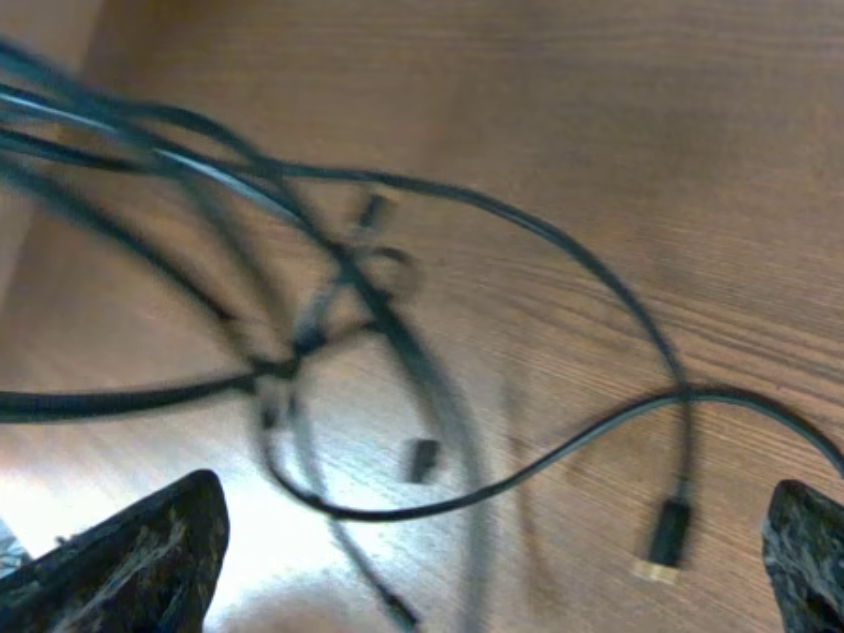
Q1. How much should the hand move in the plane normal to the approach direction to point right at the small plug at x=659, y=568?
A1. Right: 7.7 centimetres / down: 17.6 centimetres.

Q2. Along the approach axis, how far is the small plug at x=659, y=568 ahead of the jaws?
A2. 14.4 centimetres.

